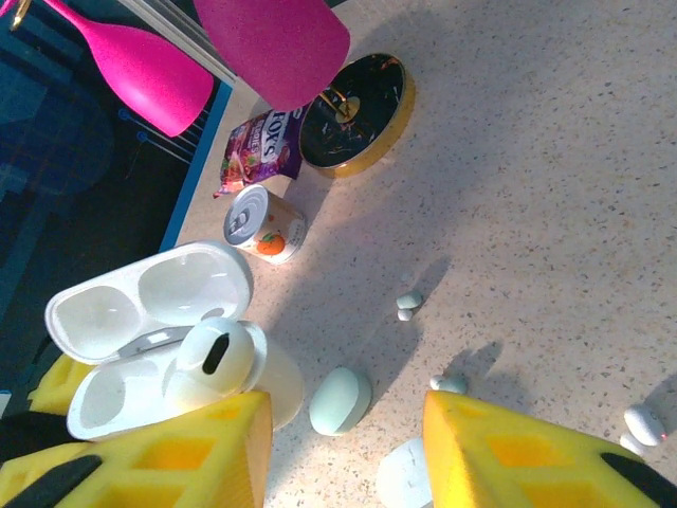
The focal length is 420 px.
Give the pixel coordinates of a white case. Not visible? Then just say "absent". (407, 476)
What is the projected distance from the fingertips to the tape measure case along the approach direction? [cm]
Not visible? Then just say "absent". absent
